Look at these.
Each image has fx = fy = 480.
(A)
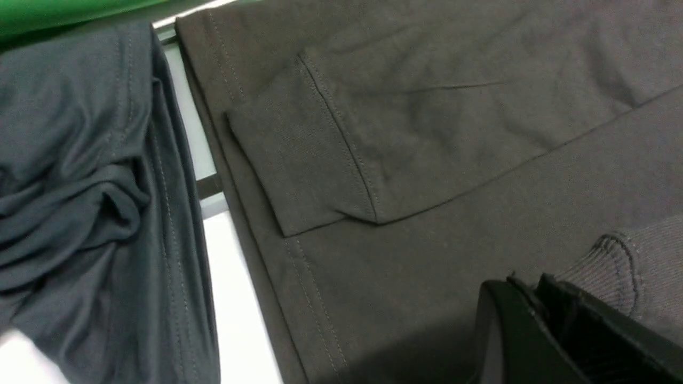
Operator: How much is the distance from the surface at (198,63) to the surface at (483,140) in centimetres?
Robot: about 16.4cm
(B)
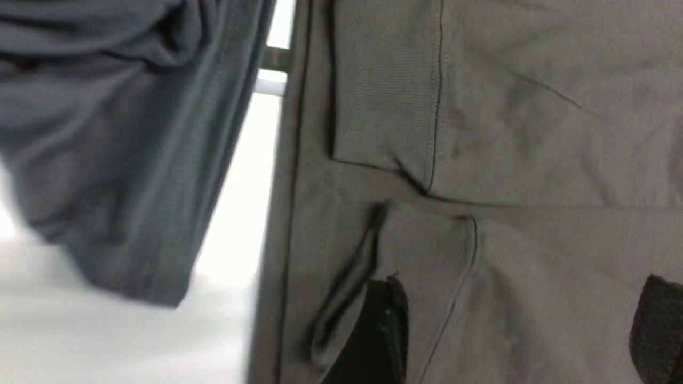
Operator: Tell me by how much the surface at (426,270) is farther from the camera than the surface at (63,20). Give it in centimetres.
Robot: about 6.2cm
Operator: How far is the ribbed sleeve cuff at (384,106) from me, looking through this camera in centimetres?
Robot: about 21.9cm
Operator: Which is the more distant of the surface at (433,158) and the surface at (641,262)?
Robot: the surface at (641,262)
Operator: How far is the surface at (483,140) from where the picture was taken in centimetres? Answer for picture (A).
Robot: about 27.1cm
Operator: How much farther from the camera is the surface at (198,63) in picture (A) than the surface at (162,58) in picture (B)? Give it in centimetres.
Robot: 8.6cm
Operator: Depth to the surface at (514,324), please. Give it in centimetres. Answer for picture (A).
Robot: about 9.6cm
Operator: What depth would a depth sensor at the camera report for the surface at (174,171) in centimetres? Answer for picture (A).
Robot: about 24.7cm
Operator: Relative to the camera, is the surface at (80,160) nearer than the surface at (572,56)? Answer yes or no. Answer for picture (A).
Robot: yes
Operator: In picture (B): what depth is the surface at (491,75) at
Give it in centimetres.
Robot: about 23.8cm
